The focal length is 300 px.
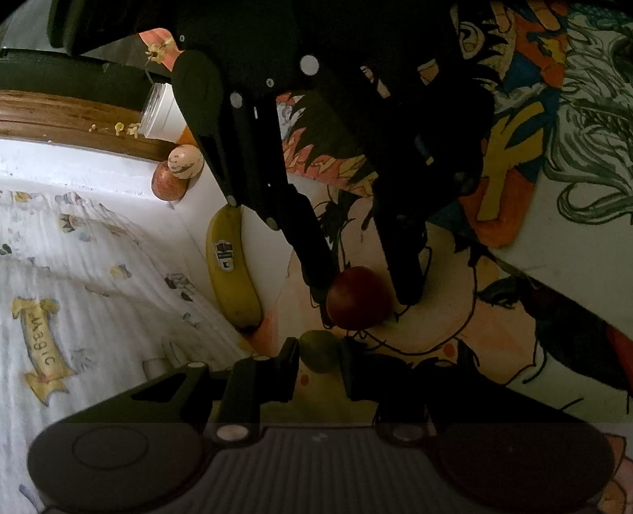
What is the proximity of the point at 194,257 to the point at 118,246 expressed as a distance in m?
0.115

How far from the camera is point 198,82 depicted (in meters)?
0.112

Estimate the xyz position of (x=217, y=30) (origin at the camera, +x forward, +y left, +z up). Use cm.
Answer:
(8.9, 3.9, 9.0)

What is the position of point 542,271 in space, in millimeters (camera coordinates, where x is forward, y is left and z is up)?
(91, -86, -4)

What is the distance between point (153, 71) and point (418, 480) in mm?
775

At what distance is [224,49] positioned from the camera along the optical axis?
0.312ft

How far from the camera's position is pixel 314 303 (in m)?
0.191

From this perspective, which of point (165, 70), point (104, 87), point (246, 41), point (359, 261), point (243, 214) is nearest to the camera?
point (246, 41)

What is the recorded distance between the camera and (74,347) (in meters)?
0.105

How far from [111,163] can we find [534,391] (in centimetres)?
57.4

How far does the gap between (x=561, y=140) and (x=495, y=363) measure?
0.329ft

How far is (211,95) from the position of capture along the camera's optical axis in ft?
0.368

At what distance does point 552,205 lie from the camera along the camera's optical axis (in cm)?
9.0

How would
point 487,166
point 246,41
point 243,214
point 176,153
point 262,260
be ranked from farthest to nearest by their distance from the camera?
point 176,153 → point 243,214 → point 262,260 → point 487,166 → point 246,41

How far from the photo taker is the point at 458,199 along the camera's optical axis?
4.91 inches

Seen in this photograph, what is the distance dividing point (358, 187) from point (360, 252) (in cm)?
3.9

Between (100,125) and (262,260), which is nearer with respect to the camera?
(262,260)

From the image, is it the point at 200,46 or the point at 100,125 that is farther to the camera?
the point at 100,125

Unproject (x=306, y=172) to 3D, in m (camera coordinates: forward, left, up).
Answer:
(0.214, 0.008, 0.062)

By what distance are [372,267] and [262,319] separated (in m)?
0.103

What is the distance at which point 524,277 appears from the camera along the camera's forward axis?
101 mm

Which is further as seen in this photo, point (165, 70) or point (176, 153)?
point (165, 70)

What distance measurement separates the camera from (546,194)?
0.304 ft
